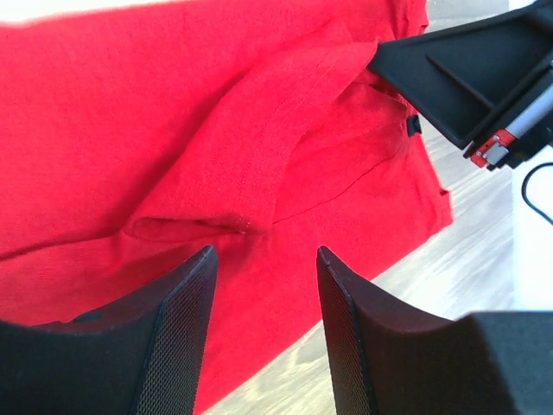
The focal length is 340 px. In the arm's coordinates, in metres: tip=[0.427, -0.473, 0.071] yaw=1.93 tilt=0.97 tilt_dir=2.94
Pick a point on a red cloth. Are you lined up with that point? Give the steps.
Red cloth: at (168, 130)
Where the gripper would land, going straight down: (227, 243)
Offset right in the image: about -0.027 m
Offset up in the image: about 0.057 m
Image right, in the arm's axes = (cos(yaw), sin(yaw)) = (cos(1.93), sin(1.93)) = (-0.352, 0.936)
Image up, in the arm's axes = (-sin(yaw), cos(yaw)) = (-0.936, -0.352)
Move = offset right * image right + offset up * image up = -0.027 * (-0.352, 0.936) + 0.057 * (-0.936, -0.352) = (-0.044, -0.045) m
Goal = tip + move = (0.427, -0.473) + (-0.044, -0.045) = (0.383, -0.518) m
Distance to move = sqrt((-0.044)^2 + (-0.045)^2) = 0.063 m
Lined up (within 0.02 m)? 0.063 >= 0.02, so no
